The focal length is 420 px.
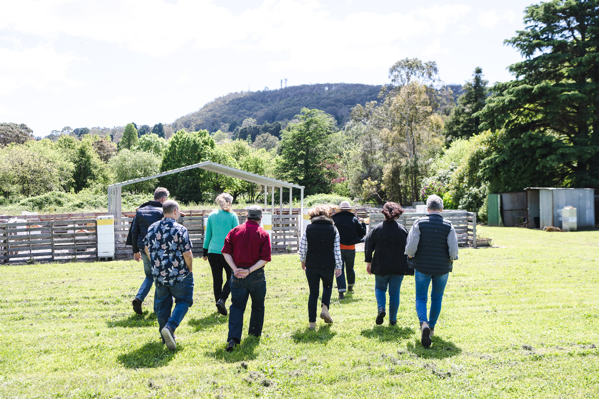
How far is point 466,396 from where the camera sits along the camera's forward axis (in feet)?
11.8

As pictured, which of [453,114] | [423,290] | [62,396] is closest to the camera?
[62,396]

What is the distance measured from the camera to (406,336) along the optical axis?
5117 millimetres

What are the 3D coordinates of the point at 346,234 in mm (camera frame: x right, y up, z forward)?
(797, -602, 7107)

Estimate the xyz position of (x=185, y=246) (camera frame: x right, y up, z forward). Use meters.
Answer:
(-1.29, -0.53, 4.76)

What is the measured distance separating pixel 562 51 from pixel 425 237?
26.0 m

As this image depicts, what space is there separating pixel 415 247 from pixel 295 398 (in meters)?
2.30

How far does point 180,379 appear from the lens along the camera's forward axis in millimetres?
3909

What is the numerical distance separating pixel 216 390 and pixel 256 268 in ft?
4.45

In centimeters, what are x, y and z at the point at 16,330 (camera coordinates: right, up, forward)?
(-366, -169, 547)

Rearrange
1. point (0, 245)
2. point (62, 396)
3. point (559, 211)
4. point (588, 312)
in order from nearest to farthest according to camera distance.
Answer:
point (62, 396) < point (588, 312) < point (0, 245) < point (559, 211)

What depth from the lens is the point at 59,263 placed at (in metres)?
11.1

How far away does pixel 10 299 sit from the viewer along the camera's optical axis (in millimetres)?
7135

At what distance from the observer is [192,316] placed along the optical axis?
236 inches

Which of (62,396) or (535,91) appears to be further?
(535,91)

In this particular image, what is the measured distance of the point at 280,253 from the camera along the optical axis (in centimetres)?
1287

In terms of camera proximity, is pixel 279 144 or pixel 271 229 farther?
pixel 279 144

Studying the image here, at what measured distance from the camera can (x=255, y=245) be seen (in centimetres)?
471

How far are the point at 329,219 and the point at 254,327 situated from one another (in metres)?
1.60

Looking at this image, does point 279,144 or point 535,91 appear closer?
point 535,91

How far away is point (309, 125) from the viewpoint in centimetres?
4547

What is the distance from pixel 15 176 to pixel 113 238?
33.2 m

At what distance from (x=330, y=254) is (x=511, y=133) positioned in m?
24.9
